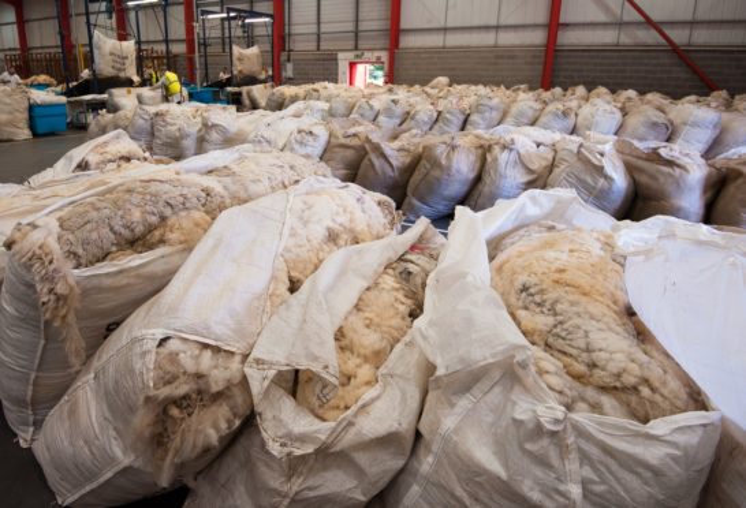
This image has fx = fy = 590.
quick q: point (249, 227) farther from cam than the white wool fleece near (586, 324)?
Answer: Yes.
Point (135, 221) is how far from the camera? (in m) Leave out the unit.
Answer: 2.39
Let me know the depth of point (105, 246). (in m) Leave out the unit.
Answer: 2.31
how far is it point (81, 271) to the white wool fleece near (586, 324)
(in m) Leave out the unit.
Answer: 1.82
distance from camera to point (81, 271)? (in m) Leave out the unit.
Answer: 2.19
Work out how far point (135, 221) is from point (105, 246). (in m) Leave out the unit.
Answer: 0.16
